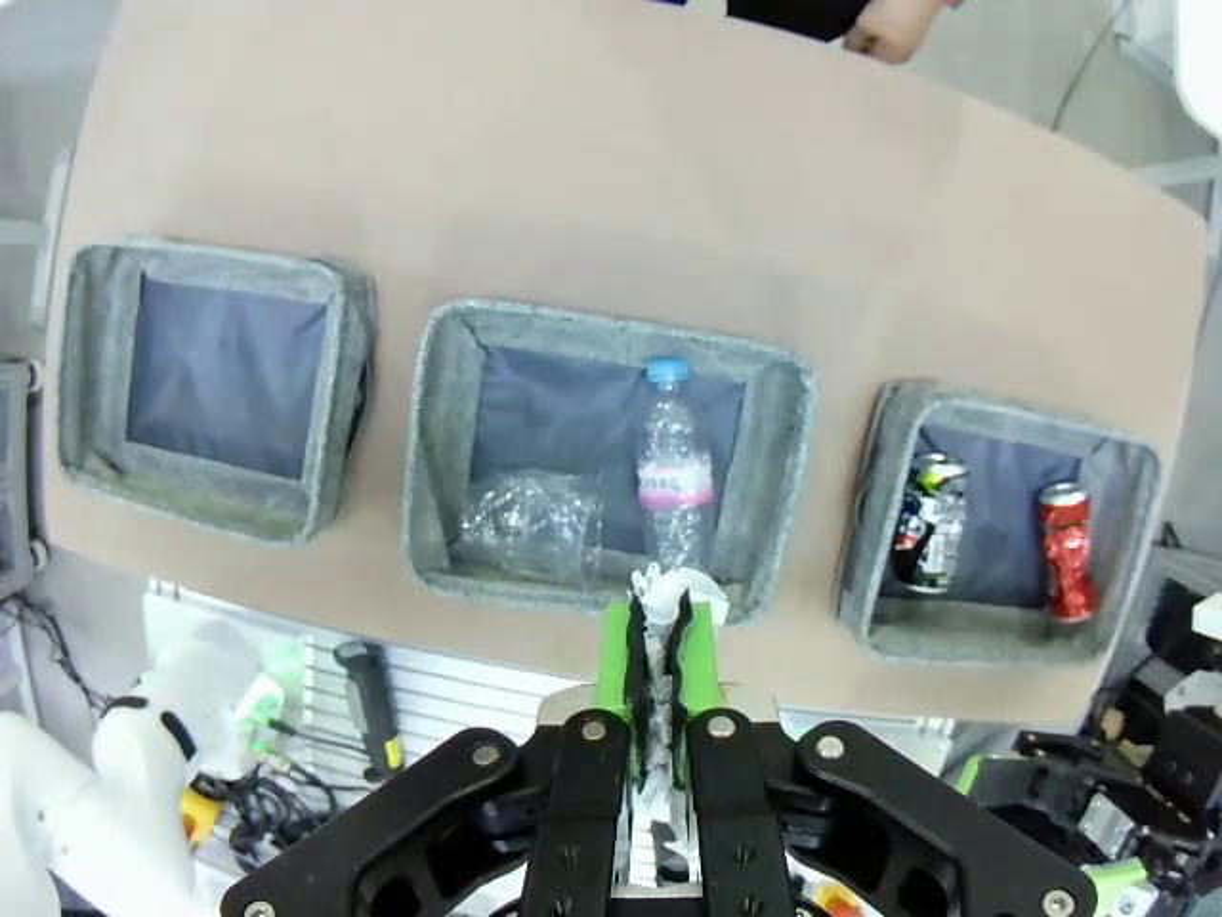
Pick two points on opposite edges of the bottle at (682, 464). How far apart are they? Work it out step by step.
Actual size ≈ 5.4 cm
Endpoints: (638, 464), (709, 464)
Apparent size = 709 − 638 = 71 px
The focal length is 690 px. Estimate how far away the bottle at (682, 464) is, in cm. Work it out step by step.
Depth = focal length × actual size / apparent size = 690 × 5.4 / 71 = 52.5 cm
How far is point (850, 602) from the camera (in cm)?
56.4
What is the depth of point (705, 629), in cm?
13.4
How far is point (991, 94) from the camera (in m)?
1.320
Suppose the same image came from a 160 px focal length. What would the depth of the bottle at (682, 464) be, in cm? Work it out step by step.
Depth = focal length × actual size / apparent size = 160 × 5.4 / 71 = 12.2 cm
